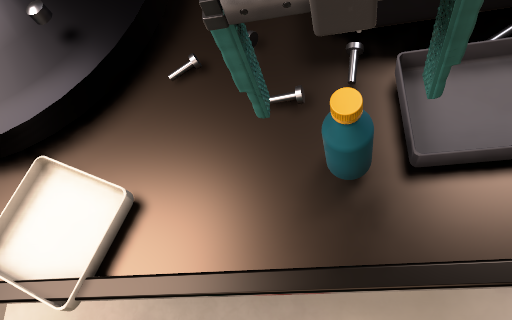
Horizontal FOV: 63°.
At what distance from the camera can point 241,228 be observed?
474 mm

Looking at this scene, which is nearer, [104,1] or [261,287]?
[261,287]

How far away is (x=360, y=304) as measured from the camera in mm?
1121

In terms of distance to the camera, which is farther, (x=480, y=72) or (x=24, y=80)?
(x=24, y=80)

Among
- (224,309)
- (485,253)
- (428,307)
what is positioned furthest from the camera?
(224,309)

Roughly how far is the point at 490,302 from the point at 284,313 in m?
0.523

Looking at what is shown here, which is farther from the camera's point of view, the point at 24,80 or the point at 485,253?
the point at 24,80

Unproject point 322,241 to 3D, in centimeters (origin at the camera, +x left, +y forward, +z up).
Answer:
(-7.1, 44.9, -8.7)

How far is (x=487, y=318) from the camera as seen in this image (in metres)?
1.046

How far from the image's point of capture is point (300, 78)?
1.757 feet

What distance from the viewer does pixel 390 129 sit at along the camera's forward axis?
0.482 metres

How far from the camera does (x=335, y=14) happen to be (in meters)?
0.206

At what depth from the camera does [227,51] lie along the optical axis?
0.927ft

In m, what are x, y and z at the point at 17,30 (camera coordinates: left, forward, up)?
(0.324, 0.573, 0.176)

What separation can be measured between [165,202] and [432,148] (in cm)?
31.2

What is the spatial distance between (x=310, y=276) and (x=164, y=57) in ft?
1.204

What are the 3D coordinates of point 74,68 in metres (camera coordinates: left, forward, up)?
(0.233, 0.542, 0.118)

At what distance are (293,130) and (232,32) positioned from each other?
0.254 m

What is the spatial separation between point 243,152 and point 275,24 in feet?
0.636

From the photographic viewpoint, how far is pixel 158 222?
19.66 inches

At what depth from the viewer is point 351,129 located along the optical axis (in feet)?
1.251

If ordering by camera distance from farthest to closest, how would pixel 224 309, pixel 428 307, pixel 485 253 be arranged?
pixel 224 309
pixel 428 307
pixel 485 253

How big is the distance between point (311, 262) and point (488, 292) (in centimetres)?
85.1
